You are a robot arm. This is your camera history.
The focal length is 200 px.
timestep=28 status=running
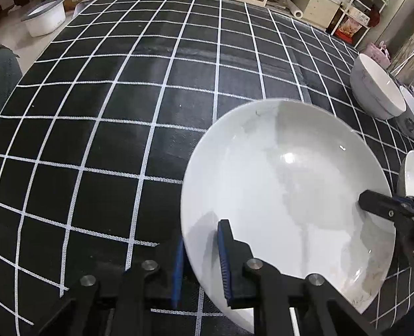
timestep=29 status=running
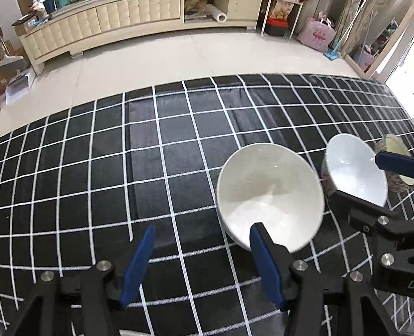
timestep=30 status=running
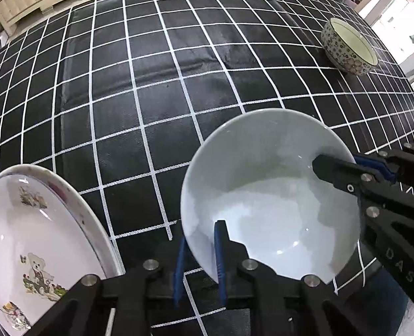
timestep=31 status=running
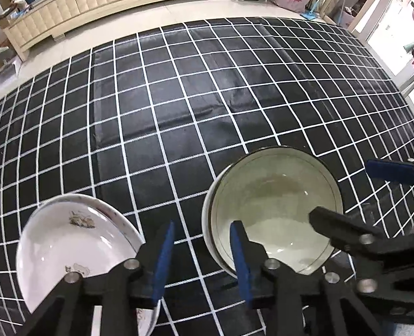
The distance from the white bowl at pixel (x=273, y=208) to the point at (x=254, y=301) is 4.7in.
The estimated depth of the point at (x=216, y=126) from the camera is 10.6in.
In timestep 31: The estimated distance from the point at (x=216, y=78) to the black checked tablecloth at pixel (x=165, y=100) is 3.6in.
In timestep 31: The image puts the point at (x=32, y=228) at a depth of 6.2in.
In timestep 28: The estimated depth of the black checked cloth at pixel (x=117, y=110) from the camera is 6.4in.
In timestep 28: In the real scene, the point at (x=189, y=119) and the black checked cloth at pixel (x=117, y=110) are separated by 2.6in, point to point.
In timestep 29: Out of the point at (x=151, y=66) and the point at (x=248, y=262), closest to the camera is the point at (x=248, y=262).
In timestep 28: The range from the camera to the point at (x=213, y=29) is 9.4in.
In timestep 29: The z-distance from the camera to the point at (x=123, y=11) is 36.2in.
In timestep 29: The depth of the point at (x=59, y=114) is 10.9in.
